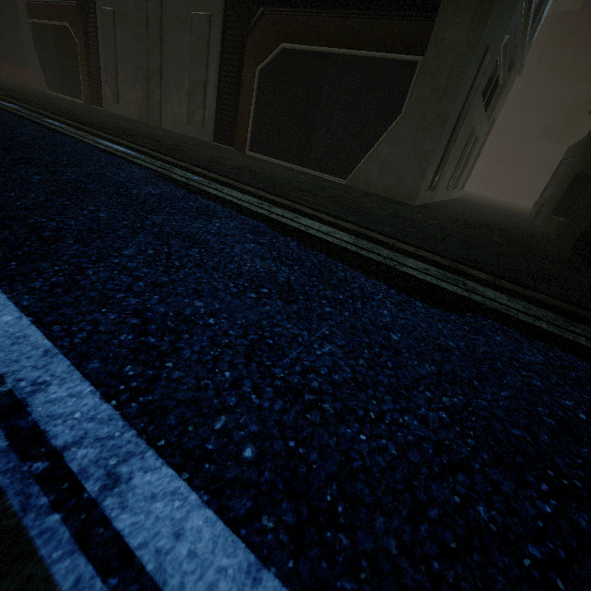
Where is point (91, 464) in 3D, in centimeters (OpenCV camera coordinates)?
(-60, 50, 87)

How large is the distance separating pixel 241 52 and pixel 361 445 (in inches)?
487

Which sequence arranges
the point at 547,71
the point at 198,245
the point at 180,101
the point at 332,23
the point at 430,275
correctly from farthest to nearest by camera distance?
the point at 547,71 > the point at 180,101 > the point at 332,23 > the point at 430,275 > the point at 198,245

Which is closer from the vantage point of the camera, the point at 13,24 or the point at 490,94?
the point at 490,94

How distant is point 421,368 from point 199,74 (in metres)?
13.2

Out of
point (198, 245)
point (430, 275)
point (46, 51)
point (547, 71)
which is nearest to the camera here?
point (198, 245)

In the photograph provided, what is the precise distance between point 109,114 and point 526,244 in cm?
1560

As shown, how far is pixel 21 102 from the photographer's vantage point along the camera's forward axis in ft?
29.9

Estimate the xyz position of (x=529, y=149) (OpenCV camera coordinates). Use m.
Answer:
(28.62, -17.89, 36.12)

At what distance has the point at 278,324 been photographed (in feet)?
5.64

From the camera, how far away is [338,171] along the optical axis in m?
9.12

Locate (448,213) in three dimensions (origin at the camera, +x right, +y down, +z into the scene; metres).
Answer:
(4.27, -2.28, 8.26)

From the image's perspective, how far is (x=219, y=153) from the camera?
868 cm

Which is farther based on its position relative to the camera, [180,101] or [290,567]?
[180,101]

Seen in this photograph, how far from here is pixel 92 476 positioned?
2.77 feet

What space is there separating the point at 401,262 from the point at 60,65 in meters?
21.9

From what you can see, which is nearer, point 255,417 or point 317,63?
point 255,417

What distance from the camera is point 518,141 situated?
3638cm

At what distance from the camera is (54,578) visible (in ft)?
2.15

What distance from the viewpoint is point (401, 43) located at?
7309 millimetres

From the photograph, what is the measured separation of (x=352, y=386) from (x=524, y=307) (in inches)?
99.4

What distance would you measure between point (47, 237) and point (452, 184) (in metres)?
14.2

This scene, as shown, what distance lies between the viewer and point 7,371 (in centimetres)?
107
